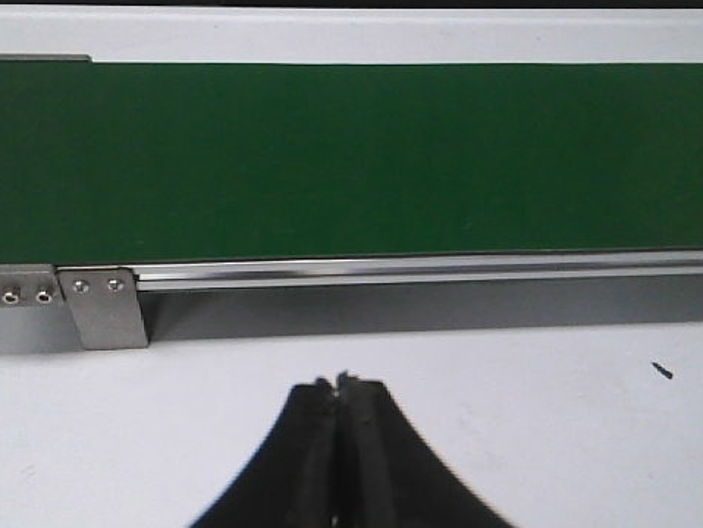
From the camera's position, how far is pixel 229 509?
0.08 metres

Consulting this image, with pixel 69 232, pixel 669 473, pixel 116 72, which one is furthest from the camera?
pixel 116 72

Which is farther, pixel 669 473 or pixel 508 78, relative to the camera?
pixel 508 78

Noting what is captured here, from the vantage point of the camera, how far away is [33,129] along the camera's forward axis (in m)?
0.39

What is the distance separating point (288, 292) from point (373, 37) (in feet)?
0.86

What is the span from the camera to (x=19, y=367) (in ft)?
1.24

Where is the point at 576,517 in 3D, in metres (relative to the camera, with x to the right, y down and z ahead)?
(0.111, 0.125, 0.361)

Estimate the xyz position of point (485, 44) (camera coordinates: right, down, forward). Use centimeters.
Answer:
(10.9, -18.0, 59.5)

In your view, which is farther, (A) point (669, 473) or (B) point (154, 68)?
(B) point (154, 68)

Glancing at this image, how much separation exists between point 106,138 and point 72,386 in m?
0.14

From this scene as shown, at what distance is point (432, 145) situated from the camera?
416 millimetres

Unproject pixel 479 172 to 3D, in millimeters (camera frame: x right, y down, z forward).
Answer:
(71, -51, 405)

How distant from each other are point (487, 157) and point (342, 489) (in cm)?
33.0

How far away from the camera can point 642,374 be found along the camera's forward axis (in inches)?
16.35

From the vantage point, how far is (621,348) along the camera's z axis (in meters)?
0.43

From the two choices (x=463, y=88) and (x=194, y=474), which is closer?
(x=194, y=474)

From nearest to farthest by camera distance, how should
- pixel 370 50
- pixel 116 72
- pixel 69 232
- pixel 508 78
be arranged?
pixel 69 232
pixel 116 72
pixel 508 78
pixel 370 50

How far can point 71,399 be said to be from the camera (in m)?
0.37

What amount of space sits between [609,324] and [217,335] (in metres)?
0.23

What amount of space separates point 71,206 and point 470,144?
222mm

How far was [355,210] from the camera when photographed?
0.38 m

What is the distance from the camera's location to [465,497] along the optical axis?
0.08 metres

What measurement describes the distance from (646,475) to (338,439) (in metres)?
0.32
